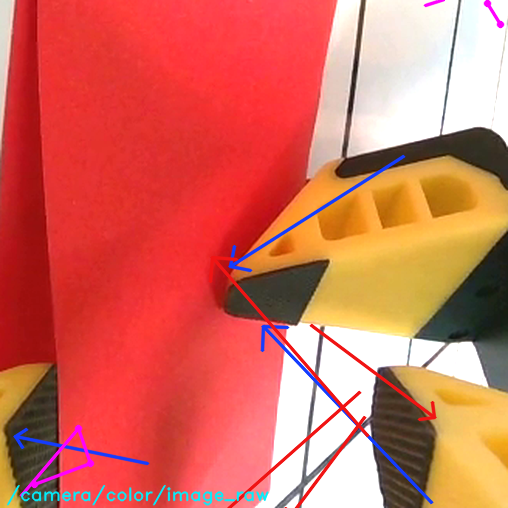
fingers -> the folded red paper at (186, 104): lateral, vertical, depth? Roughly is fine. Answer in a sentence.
Head 1 centimetre to the left, 3 centimetres up and 5 centimetres forward.
